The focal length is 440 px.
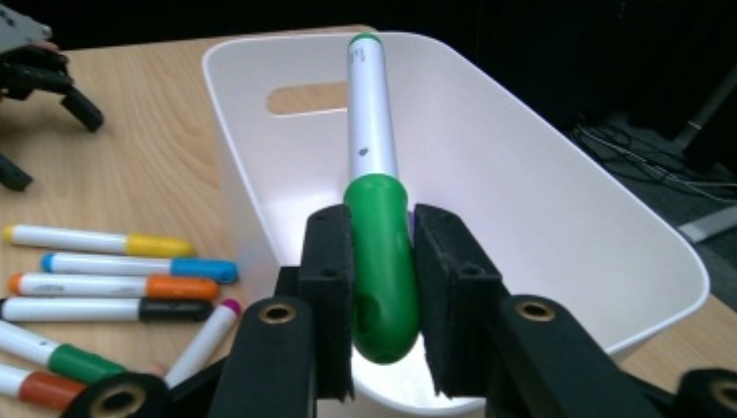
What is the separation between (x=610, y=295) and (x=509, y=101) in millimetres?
130

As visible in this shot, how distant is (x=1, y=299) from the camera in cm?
26.4

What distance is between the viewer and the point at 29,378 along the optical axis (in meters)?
0.233

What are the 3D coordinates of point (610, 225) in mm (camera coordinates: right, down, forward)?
(130, 9, 242)

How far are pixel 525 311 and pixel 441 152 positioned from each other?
0.955ft

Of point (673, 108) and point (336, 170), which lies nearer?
point (336, 170)

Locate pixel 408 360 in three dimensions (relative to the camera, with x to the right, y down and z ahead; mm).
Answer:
(27, 103, 300)

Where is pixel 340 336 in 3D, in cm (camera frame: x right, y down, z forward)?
(-0.5, 2.2, 7.5)

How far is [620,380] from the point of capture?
5.7 cm

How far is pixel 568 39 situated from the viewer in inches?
57.61

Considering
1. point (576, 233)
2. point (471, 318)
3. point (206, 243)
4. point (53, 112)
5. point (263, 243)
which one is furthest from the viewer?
point (53, 112)

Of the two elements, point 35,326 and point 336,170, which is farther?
point 336,170

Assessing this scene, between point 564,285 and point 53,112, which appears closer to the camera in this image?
point 564,285

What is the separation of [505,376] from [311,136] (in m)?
0.305

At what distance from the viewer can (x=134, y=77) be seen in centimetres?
49.5

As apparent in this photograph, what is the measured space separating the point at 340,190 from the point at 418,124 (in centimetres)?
9.4

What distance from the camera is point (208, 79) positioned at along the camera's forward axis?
0.238 m

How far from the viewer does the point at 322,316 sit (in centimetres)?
7.4

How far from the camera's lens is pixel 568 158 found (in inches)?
10.14

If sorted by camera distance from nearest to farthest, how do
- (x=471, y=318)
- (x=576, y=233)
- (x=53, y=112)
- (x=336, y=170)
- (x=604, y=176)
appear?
(x=471, y=318) → (x=604, y=176) → (x=576, y=233) → (x=336, y=170) → (x=53, y=112)

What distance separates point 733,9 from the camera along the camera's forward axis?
1641 millimetres

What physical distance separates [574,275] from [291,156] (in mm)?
223

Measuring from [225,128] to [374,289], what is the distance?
0.484 ft
